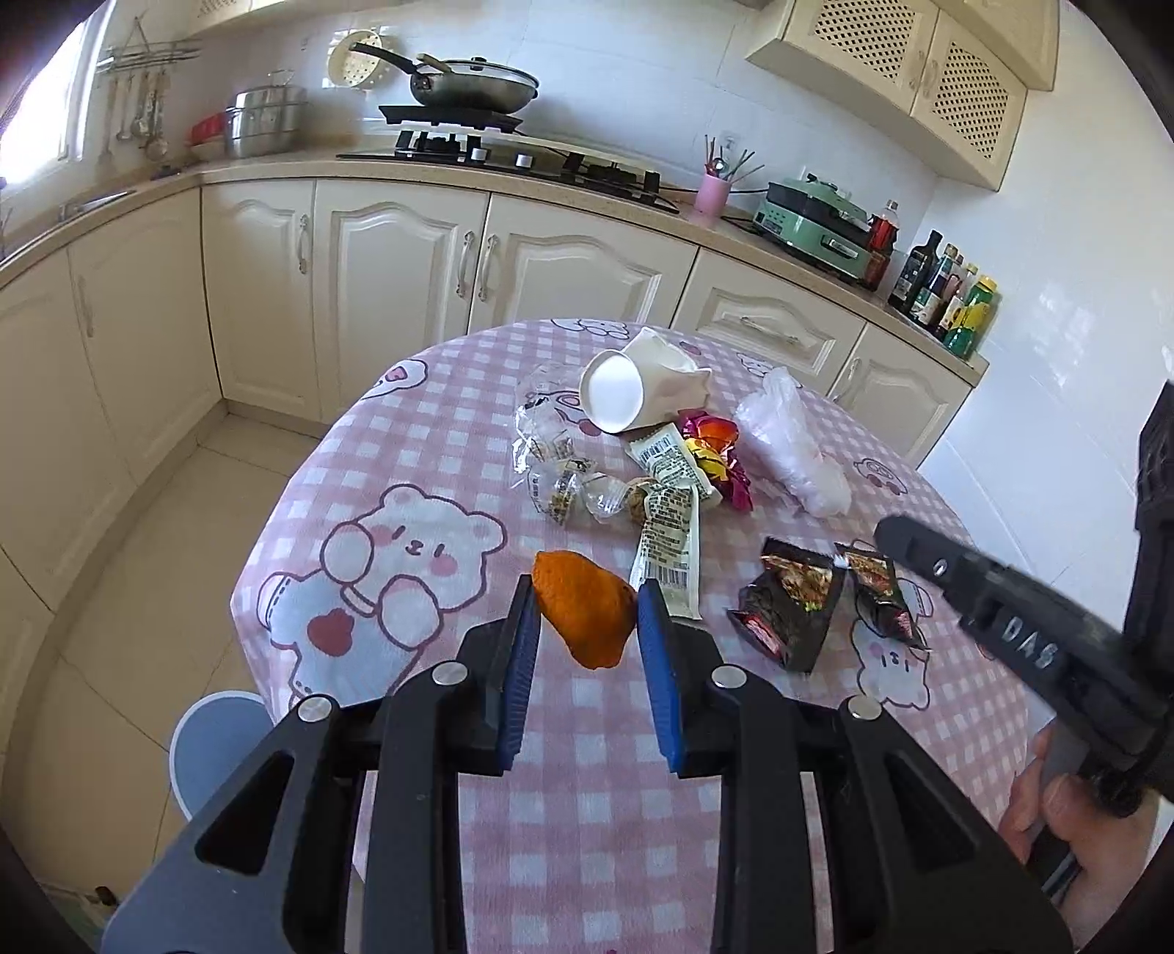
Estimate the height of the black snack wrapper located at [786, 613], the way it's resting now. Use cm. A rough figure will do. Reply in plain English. I'd say 2 cm.
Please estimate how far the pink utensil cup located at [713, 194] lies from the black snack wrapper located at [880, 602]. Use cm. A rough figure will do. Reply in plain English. roughly 114 cm
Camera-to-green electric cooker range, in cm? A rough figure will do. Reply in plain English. Somewhere near 80 cm.
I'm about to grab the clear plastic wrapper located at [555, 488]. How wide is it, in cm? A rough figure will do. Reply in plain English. About 3 cm across.
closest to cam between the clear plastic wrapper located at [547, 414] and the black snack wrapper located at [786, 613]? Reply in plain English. I'd say the black snack wrapper.
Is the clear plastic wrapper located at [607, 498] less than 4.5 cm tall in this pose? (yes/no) Yes.
